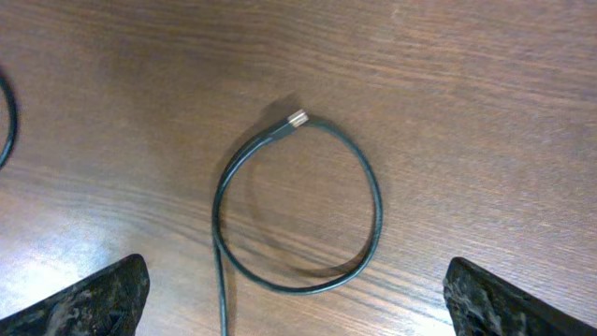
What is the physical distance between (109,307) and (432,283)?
22.1 cm

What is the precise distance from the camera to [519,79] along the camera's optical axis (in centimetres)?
21.6

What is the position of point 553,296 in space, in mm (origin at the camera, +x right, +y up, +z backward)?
(180, -91, -215)

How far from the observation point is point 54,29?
0.29m

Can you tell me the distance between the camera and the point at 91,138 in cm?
28.9

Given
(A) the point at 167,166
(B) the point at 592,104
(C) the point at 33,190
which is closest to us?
(B) the point at 592,104

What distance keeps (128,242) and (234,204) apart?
0.11 meters

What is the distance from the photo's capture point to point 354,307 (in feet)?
0.80

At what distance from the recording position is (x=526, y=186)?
217mm

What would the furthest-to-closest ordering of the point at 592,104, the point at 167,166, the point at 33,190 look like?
the point at 33,190, the point at 167,166, the point at 592,104

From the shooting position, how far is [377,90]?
0.24 meters

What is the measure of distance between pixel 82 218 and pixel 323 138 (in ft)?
0.81

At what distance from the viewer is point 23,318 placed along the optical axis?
0.194 feet

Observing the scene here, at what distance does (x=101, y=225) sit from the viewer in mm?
289

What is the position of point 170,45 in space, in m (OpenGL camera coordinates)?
(-0.115, 0.110, -0.270)

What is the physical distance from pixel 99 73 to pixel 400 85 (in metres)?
0.28

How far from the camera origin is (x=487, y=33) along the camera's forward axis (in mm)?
220

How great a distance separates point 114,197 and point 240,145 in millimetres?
137

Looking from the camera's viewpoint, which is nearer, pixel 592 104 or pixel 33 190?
pixel 592 104

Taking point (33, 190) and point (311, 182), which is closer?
point (311, 182)

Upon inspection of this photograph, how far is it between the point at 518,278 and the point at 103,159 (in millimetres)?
364

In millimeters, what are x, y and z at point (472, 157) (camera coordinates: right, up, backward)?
(128, 8, -223)

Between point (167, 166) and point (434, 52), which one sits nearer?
point (434, 52)
